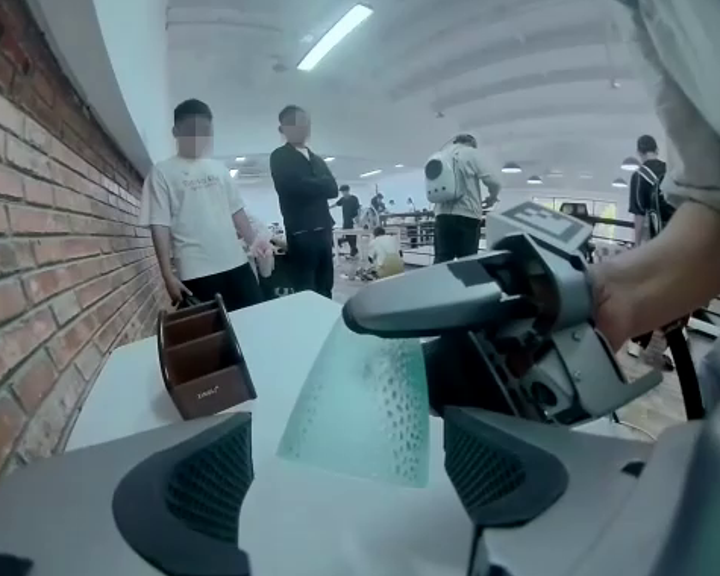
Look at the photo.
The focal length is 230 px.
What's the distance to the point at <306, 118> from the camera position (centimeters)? Roughly 124.0 centimeters.
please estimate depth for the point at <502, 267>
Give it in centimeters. Close to 13.3 centimeters.
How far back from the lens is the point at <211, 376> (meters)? Roughly 0.229 meters.
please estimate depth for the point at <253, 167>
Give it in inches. Around 121.7 inches.
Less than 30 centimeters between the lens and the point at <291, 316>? no
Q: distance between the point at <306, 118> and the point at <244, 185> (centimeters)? About 234.3 centimeters.
